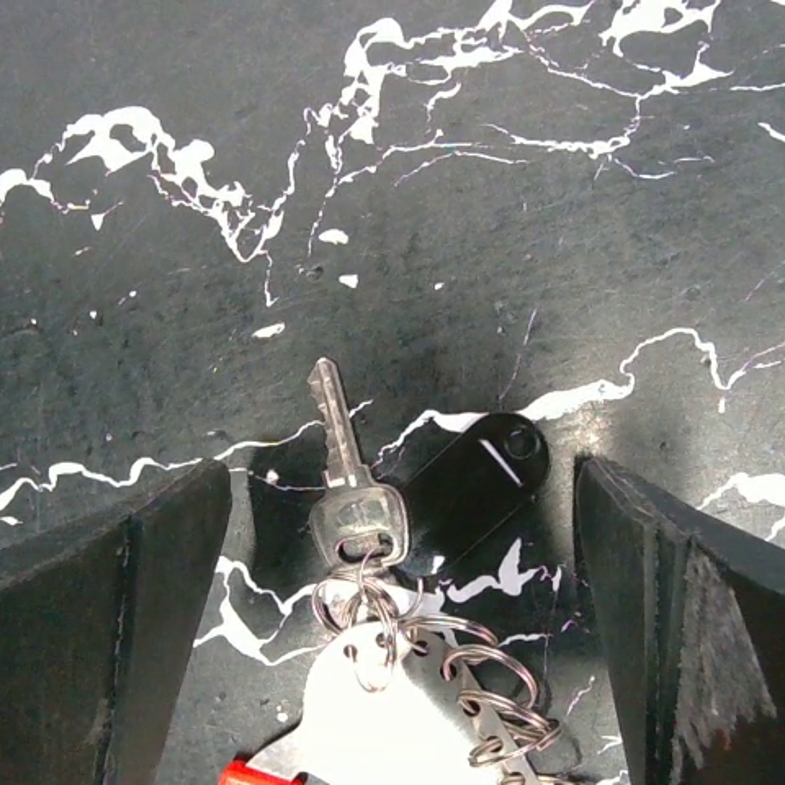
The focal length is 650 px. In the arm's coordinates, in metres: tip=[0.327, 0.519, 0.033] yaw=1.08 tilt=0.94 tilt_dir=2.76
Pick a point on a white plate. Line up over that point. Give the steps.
White plate: at (388, 726)
Spot straight below the gripper: (408, 468)
Gap right in the picture ≈ -0.005 m
Gap up in the picture ≈ -0.064 m
Picture right, in the arm's axes = (cos(yaw), sin(yaw)) = (cos(1.08), sin(1.08)) = (0.471, 0.882)
Picture up, in the arm's axes = (-sin(yaw), cos(yaw)) = (-0.882, 0.471)
Move = gap right · picture right + gap up · picture up = -0.005 · (0.471, 0.882) + (-0.064) · (-0.882, 0.471) = (0.054, -0.035) m
Target = tip + move = (0.327, 0.519) + (0.054, -0.035) = (0.381, 0.484) m
Length of the move = √(0.054² + (-0.035)²) = 0.064 m
Lined up before the move (within 0.02 m)? 0.064 ≥ 0.02, so no
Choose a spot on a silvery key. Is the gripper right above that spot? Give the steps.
Silvery key: at (340, 470)
Spot straight below the gripper: (408, 468)
Gap right in the picture ≈ -0.017 m
Gap up in the picture ≈ 0.000 m
Picture right, in the arm's axes = (cos(yaw), sin(yaw)) = (cos(1.08), sin(1.08)) = (0.471, 0.882)
Picture up, in the arm's axes = (-sin(yaw), cos(yaw)) = (-0.882, 0.471)
Move = gap right · picture right + gap up · picture up = -0.017 · (0.471, 0.882) + 0.000 · (-0.882, 0.471) = (-0.008, -0.015) m
Target = tip + move = (0.327, 0.519) + (-0.008, -0.015) = (0.319, 0.504) m
Length of the move = √((-0.008)² + (-0.015)²) = 0.017 m
Lined up (within 0.02 m)? 0.017 < 0.02, so yes
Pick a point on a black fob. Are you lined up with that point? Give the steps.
Black fob: at (475, 481)
Spot straight below the gripper: (408, 468)
Gap right in the picture ≈ 0.016 m
Gap up in the picture ≈ -0.003 m
Picture right, in the arm's axes = (cos(yaw), sin(yaw)) = (cos(1.08), sin(1.08)) = (0.471, 0.882)
Picture up, in the arm's axes = (-sin(yaw), cos(yaw)) = (-0.882, 0.471)
Move = gap right · picture right + gap up · picture up = 0.016 · (0.471, 0.882) + (-0.003) · (-0.882, 0.471) = (0.010, 0.013) m
Target = tip + move = (0.327, 0.519) + (0.010, 0.013) = (0.337, 0.532) m
Length of the move = √(0.010² + 0.013²) = 0.016 m
Lined up (within 0.02 m)? 0.016 < 0.02, so yes
